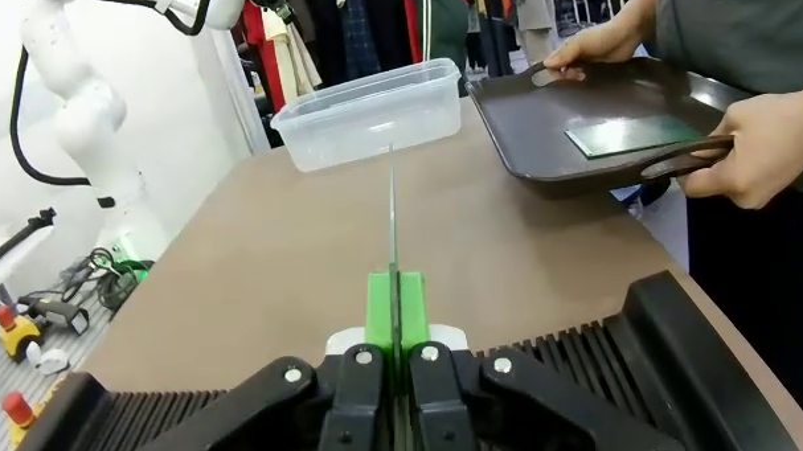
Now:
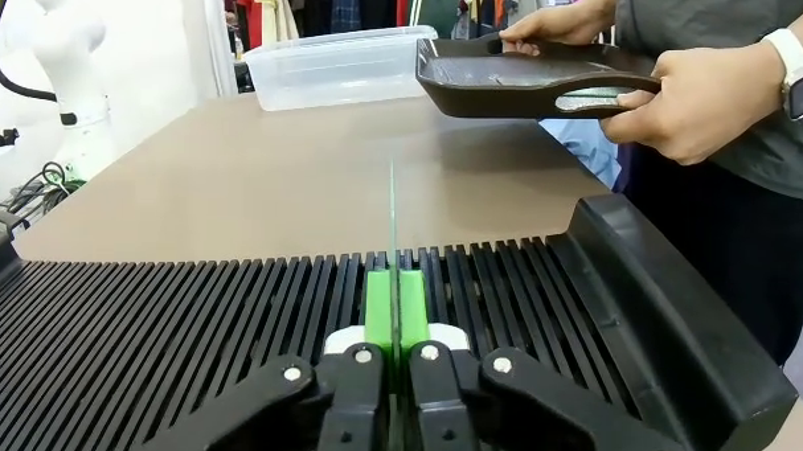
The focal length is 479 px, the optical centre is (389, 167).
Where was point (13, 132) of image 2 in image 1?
[50, 212]
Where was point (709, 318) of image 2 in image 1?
[748, 411]
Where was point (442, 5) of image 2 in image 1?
[452, 14]
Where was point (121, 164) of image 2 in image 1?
[173, 254]
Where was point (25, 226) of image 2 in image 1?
[85, 318]
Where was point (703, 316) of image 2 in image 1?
[743, 411]
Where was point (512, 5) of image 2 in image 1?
out of view
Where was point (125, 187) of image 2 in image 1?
[184, 285]
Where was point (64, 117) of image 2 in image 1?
[101, 200]
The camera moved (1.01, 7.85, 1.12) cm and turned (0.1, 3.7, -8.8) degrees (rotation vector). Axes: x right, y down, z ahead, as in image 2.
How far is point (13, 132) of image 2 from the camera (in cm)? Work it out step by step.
Same point in image 1: (50, 212)
Lens distortion: too large to triangulate
Estimated depth ≈ 111.2 cm
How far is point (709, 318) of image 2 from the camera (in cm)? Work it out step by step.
Same point in image 1: (748, 411)
Lens distortion: too large to triangulate
Estimated depth ≈ 15.7 cm
